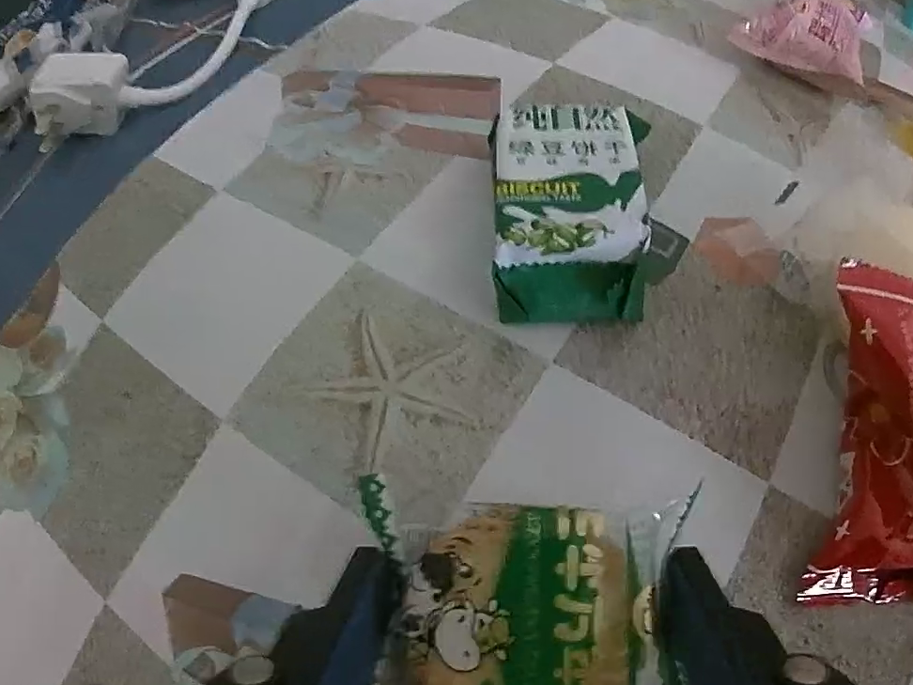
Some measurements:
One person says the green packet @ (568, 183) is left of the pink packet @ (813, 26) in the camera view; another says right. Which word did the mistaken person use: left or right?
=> right
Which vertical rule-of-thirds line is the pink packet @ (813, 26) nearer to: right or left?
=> right
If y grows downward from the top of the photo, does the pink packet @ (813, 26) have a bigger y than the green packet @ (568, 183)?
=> no
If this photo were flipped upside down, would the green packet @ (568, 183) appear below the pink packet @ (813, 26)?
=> no
